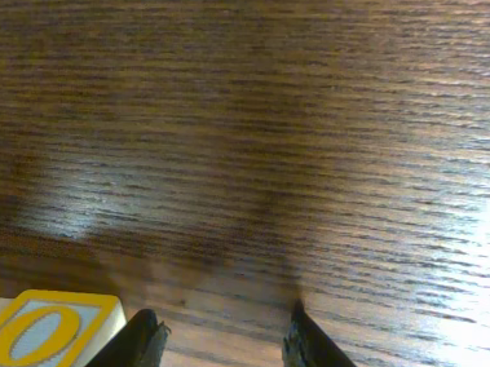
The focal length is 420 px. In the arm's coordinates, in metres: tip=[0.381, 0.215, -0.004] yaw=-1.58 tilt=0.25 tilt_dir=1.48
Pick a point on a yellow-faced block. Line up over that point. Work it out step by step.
Yellow-faced block: at (30, 352)
Going straight down, the gripper lands at: (225, 314)
Error right in the picture: about -0.039 m
Error up in the picture: about -0.001 m
Picture right, in the arm's axes = (cos(yaw), sin(yaw)) = (cos(-1.58), sin(-1.58)) = (-0.009, -1.000)
Picture up, in the arm's axes = (-sin(yaw), cos(yaw)) = (1.000, -0.009)
Move = error right * picture right + error up * picture up = -0.039 * (-0.009, -1.000) + (-0.001) * (1.000, -0.009) = (-0.001, 0.039) m
Target = tip + move = (0.381, 0.215) + (-0.001, 0.039) = (0.380, 0.254) m
Length of the move = sqrt((-0.001)^2 + 0.039^2) = 0.039 m
Already lined up (within 0.02 m)? 0.039 >= 0.02, so no
